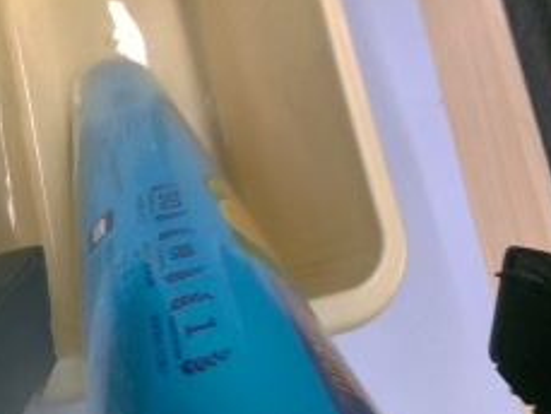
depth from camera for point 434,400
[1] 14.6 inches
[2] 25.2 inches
[1] 14.6 inches
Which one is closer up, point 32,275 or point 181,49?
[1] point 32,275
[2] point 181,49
[1] point 32,275
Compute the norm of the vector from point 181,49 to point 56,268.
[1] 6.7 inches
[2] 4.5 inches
[1] 6.7 inches
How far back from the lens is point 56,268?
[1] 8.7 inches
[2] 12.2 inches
[2] 12.2 inches
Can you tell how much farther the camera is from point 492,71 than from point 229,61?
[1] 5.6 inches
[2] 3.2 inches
[1] 5.6 inches
